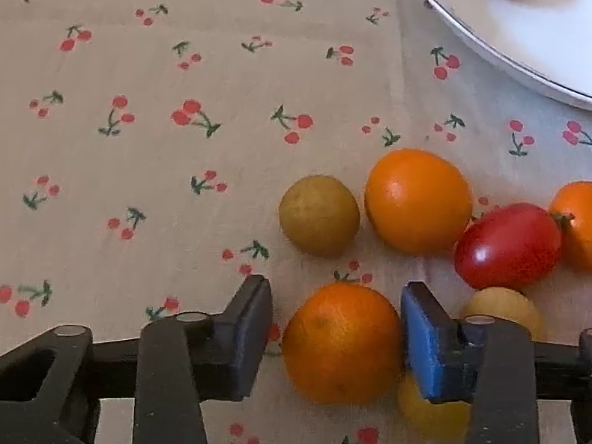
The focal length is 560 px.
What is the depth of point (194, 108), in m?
0.209
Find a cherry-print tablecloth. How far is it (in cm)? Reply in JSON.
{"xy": [79, 80], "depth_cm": 20.6}
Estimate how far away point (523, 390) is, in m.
0.076
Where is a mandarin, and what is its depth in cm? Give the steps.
Pixel: (342, 344)
Opposite edges: (342, 281), (342, 406)
Size in the image = 406 - 281 = 125 px
True size: about 3.3 cm
Distance from the camera = focal length * true size / size in the image = 560 * 3.3 / 125 = 14.8 cm
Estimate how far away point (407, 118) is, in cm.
22.3
